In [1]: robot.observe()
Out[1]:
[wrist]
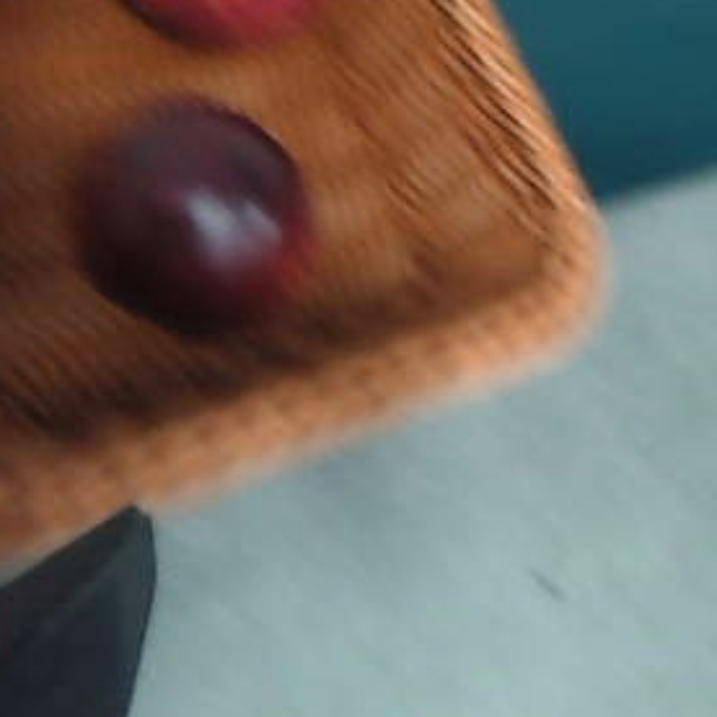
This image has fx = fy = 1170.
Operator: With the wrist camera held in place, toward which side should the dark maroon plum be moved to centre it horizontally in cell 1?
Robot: Right.
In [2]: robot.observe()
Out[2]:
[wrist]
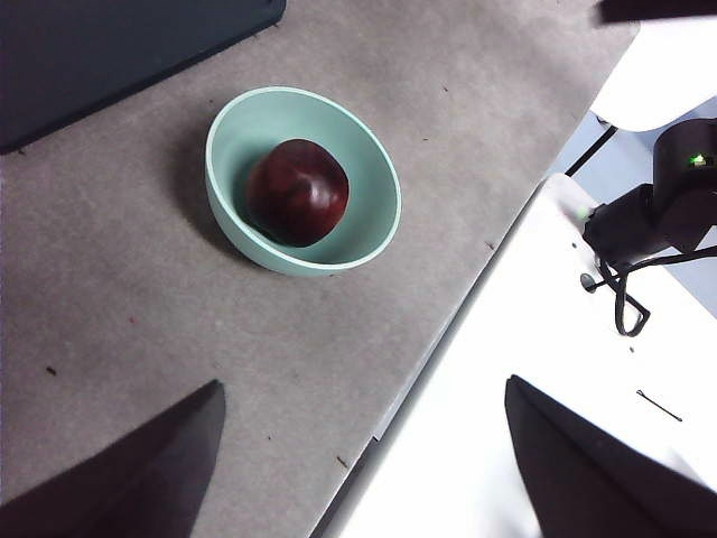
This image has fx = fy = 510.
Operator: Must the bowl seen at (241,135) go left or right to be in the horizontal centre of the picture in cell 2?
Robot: Right.
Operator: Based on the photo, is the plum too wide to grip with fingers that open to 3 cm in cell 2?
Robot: Yes.
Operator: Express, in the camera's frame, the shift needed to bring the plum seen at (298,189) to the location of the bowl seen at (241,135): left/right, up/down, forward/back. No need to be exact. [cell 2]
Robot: Left: 4 cm, up: 4 cm, forward: 3 cm.
